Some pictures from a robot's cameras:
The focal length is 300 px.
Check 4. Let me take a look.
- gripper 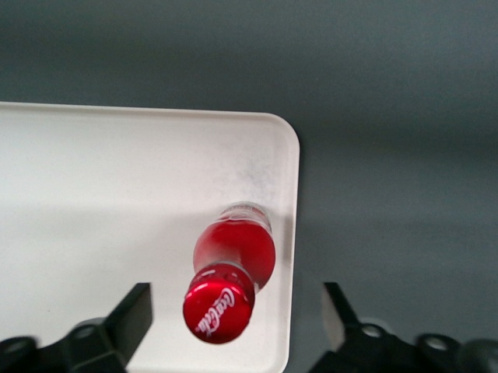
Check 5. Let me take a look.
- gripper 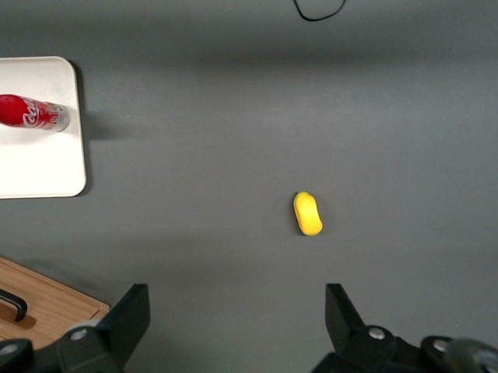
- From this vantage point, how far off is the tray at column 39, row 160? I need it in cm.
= 58.7
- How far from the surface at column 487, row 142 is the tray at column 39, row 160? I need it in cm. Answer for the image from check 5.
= 88.4
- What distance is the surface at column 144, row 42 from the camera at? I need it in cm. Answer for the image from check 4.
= 29.2
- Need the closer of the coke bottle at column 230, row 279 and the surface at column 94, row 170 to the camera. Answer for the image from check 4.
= coke bottle at column 230, row 279
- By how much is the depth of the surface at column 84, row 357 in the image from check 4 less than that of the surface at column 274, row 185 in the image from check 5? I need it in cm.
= 51.1
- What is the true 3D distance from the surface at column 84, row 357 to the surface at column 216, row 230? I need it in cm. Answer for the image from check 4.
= 10.3
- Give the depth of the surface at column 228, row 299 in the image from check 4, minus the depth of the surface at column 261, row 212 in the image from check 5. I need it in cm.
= -48.4
